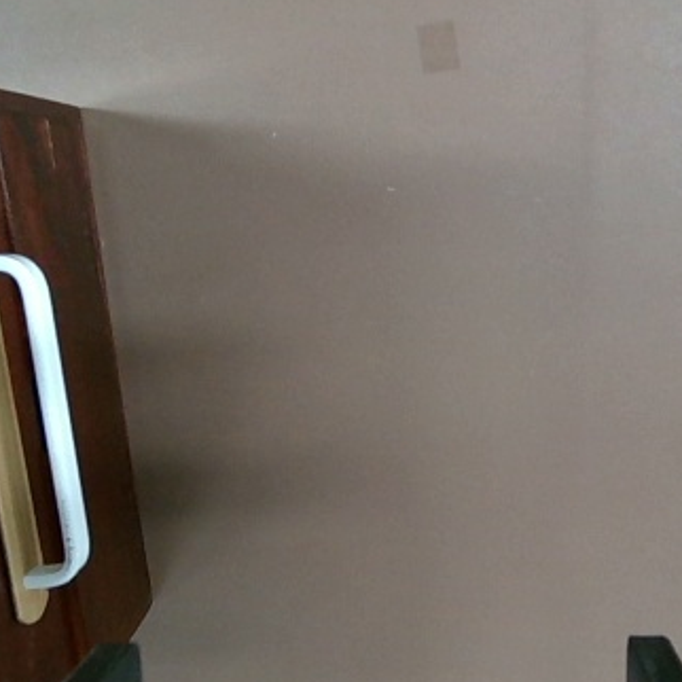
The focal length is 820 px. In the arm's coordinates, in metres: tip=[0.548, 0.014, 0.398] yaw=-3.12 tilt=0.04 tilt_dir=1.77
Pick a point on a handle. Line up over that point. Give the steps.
Handle: at (37, 297)
Going straight down, the gripper lands at: (414, 310)
Gap right in the image ≈ -0.177 m
Gap up in the image ≈ 0.030 m
Image right, in the arm's axes = (cos(yaw), sin(yaw)) = (cos(-3.12), sin(-3.12)) = (-1.000, -0.022)
Image up, in the arm's axes = (-sin(yaw), cos(yaw)) = (0.022, -1.000)
Move = gap right × image right + gap up × image up = -0.177 × (-1.000, -0.022) + 0.030 × (0.022, -1.000) = (0.178, -0.026) m
Target = tip + move = (0.548, 0.014) + (0.178, -0.026) = (0.726, -0.012) m
Length of the move = √(0.178² + (-0.026)²) = 0.180 m
Lined up already (within 0.02 m)? 0.180 ≥ 0.02, so no
